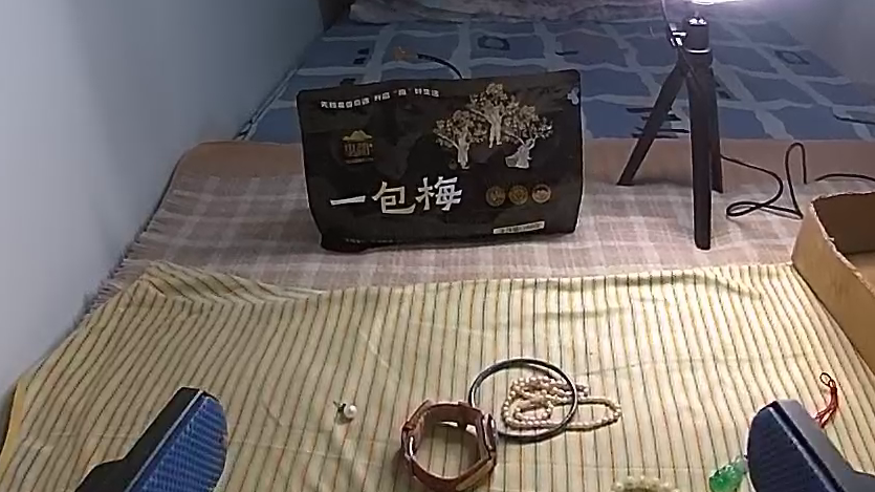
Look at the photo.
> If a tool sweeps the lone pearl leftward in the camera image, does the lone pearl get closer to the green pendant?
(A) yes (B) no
B
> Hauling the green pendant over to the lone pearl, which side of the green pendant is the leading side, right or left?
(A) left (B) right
A
